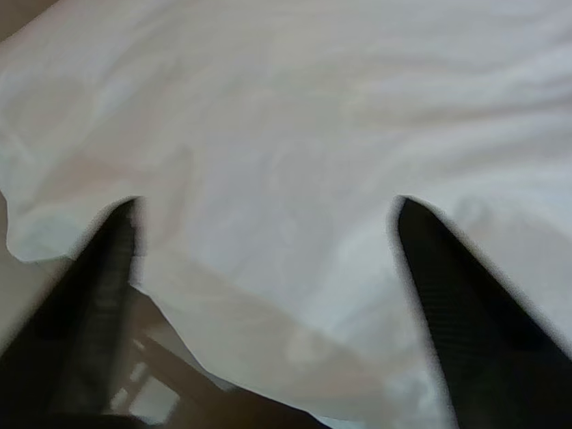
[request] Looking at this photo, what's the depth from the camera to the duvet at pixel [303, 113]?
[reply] Approx. 36.3 centimetres
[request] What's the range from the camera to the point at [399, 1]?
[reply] Approx. 42.5 centimetres
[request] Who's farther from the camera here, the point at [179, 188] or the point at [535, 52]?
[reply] The point at [535, 52]
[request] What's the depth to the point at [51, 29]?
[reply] Approx. 40.1 centimetres
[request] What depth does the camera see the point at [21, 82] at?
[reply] Approx. 39.1 centimetres
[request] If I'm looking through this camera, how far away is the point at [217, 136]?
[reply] Approx. 35.7 centimetres
